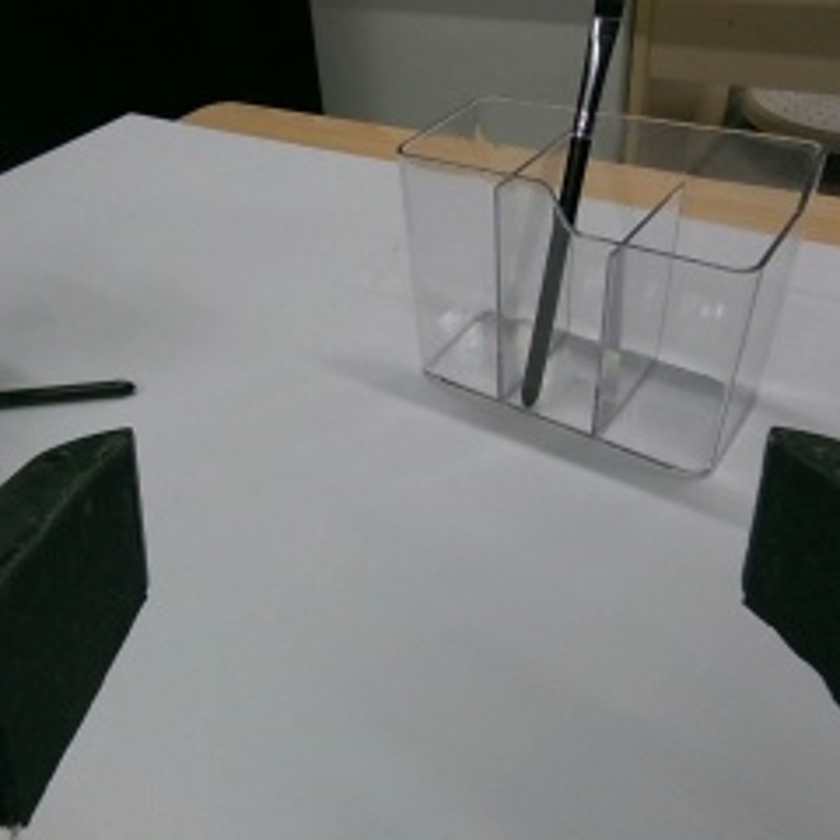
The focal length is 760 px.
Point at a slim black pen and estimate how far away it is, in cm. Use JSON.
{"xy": [582, 113], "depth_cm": 27.1}
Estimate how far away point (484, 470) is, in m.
0.29
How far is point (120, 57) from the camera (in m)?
1.42
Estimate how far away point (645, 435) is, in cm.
27.4
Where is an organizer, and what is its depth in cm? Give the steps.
Pixel: (488, 201)
Edge pixels: (536, 415), (623, 116)
Apparent size = √((623 - 536)² + (415 - 116)²) = 311 px
Actual size ≈ 11.4 cm
Distance = focal length × actual size / apparent size = 760 × 11.4 / 311 = 27.9 cm
